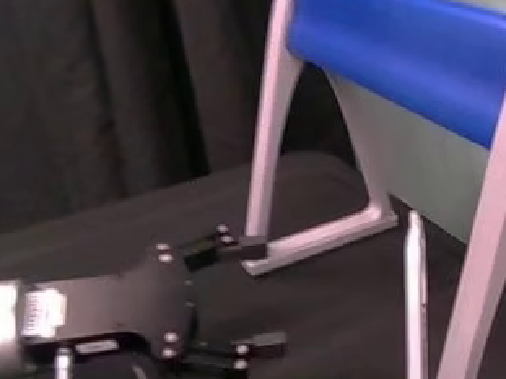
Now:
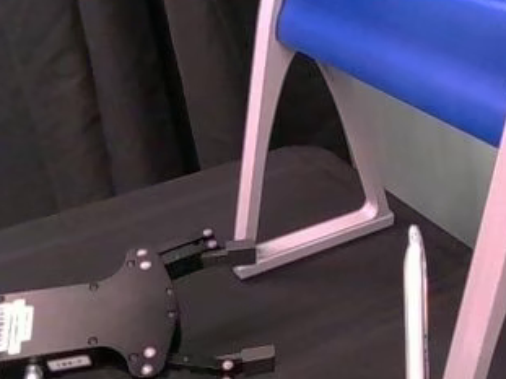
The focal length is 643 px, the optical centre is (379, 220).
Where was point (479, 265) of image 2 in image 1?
[473, 258]
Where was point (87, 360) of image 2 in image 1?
[113, 344]
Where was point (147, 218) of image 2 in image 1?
[161, 219]
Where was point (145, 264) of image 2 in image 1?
[165, 257]
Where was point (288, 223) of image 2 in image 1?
[296, 223]
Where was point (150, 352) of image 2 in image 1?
[171, 336]
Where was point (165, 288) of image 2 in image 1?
[184, 279]
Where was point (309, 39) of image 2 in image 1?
[318, 51]
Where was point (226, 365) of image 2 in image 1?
[241, 349]
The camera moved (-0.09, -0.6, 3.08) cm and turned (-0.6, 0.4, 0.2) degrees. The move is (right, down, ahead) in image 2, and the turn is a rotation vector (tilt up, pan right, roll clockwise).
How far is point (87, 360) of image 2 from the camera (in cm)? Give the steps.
Match in image 1: (113, 344)
Lens distortion: small
Without the rotation = (113, 344) rotated by (0.6, -0.4, -0.2) degrees = (109, 338)
Disparity in x = 109 - 87 = 22 px
Pixels from centre = 109 - 379 = -270 px
Depth = (focal length · move right - pixels from centre · move ahead) / disparity = (643 · (-0.09) - (-270) · 3.08) / 22 = (-57.87 - (-831.6)) / 22 = 773.73 / 22 = 35.2 cm
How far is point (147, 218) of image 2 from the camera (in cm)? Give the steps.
Match in image 1: (161, 219)
Lens distortion: small
Without the rotation = (161, 219) rotated by (0.6, -0.4, -0.2) degrees = (156, 213)
Disparity in x = 156 - 147 = 9 px, too small to triangulate
Depth ≈ 68.8 cm
